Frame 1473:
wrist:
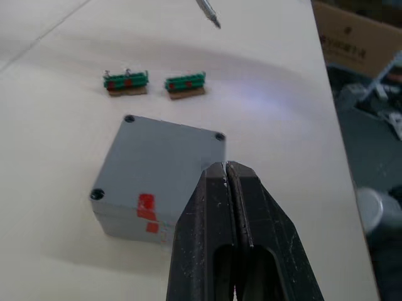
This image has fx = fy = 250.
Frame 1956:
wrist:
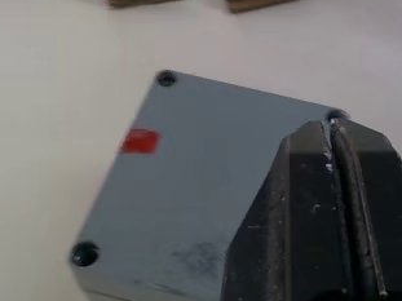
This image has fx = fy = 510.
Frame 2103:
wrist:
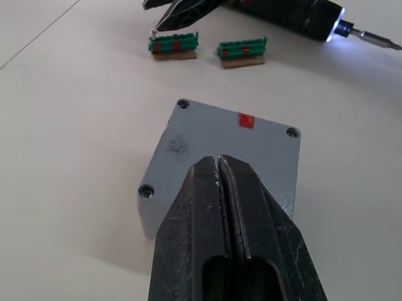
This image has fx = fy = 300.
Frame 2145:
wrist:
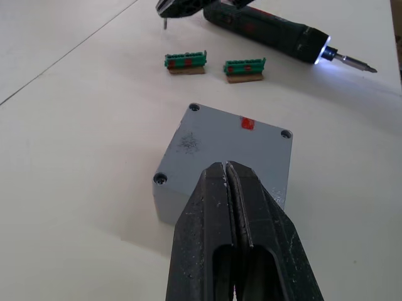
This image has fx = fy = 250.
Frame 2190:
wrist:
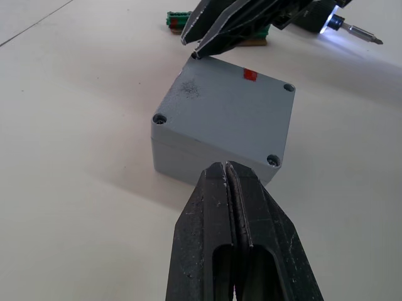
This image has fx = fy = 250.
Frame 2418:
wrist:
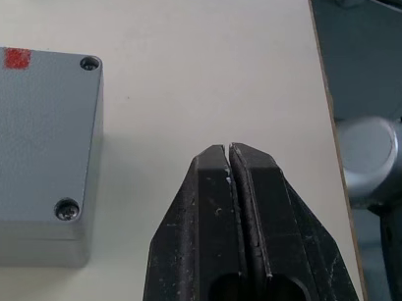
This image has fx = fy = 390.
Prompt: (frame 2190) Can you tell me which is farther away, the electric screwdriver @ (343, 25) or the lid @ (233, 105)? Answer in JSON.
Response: {"estimate": "electric screwdriver"}

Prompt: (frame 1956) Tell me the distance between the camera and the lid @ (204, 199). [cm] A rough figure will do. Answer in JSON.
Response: {"estimate_cm": 16}

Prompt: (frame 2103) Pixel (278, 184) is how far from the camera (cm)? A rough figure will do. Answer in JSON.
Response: {"estimate_cm": 15}

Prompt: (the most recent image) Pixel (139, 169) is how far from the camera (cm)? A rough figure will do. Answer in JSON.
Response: {"estimate_cm": 19}

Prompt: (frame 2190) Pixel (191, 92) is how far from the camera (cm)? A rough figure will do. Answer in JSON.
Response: {"estimate_cm": 15}

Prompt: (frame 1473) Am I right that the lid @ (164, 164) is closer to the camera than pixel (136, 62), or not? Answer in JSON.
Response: {"estimate": true}

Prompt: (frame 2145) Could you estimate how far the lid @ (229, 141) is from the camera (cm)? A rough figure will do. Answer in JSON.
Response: {"estimate_cm": 16}

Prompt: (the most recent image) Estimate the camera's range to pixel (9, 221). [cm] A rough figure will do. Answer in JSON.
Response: {"estimate_cm": 11}

